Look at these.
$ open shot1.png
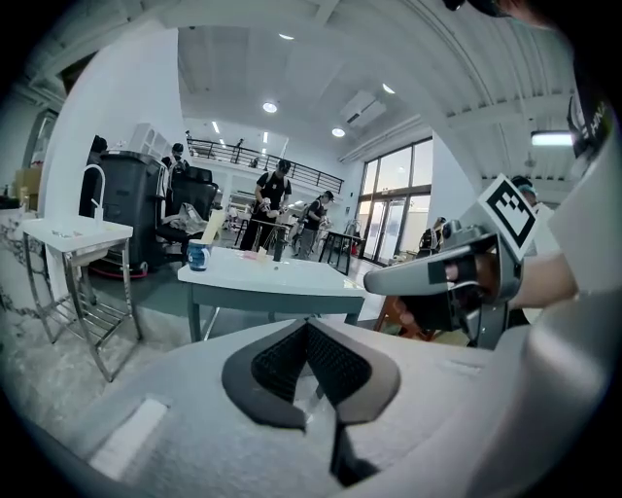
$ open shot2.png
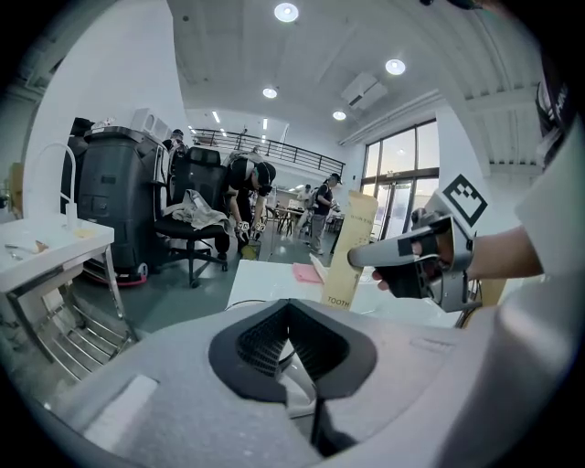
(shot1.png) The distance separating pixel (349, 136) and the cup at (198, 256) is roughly 7.2 m.
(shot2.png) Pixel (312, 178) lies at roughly 5.9 m from the camera.
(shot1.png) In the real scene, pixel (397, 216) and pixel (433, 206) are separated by 1.4 m, point to point.
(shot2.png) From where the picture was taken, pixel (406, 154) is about 3.5 m away.
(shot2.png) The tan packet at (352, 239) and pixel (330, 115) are 6.9 m apart.
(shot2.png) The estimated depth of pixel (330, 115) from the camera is 4.7 m.
